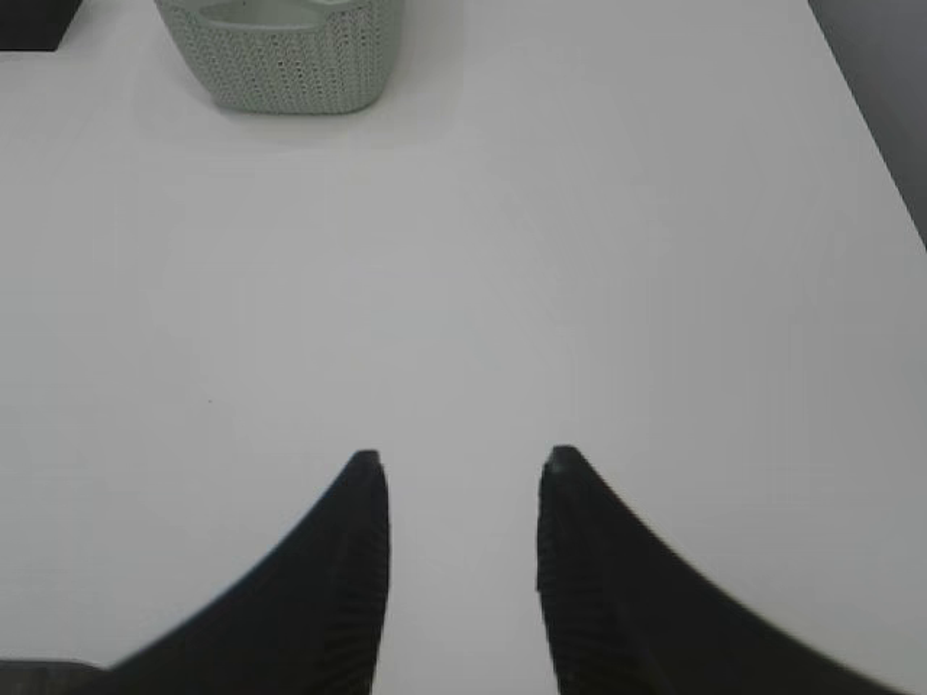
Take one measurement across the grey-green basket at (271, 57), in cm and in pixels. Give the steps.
Real size ≈ 13.4 cm
Edge pixels: (184, 57), (394, 57)
Apparent size = 394 − 184 = 210 px
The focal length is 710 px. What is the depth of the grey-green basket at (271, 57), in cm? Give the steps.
Depth = focal length × real size ÷ apparent size = 710 × 13.4 ÷ 210 = 45.3 cm
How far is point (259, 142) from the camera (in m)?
0.482
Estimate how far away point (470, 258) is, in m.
0.428
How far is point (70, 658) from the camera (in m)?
0.303
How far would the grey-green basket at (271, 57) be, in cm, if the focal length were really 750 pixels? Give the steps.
Depth = focal length × real size ÷ apparent size = 750 × 13.4 ÷ 210 = 47.9 cm
